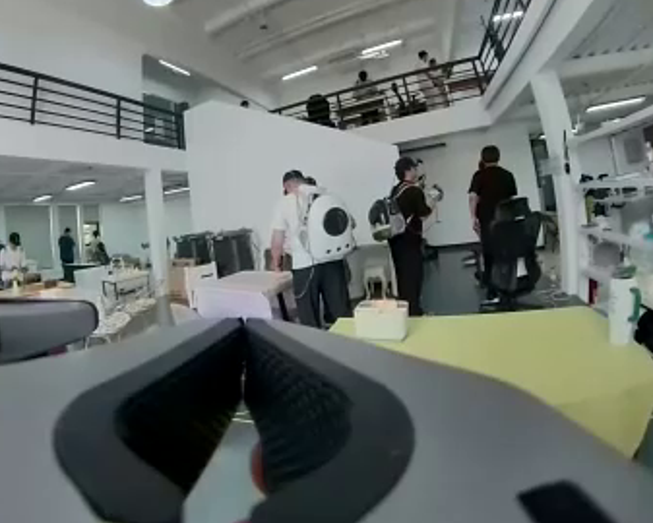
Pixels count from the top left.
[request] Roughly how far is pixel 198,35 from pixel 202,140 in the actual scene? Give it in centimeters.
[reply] 317.5 centimeters
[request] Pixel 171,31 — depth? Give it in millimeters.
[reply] 4414 millimeters
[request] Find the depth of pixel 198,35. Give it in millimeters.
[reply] 5161 millimeters
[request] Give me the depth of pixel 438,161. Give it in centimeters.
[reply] 612.6 centimeters
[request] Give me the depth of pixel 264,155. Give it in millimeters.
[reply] 4577 millimeters
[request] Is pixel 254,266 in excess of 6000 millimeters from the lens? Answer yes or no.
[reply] No
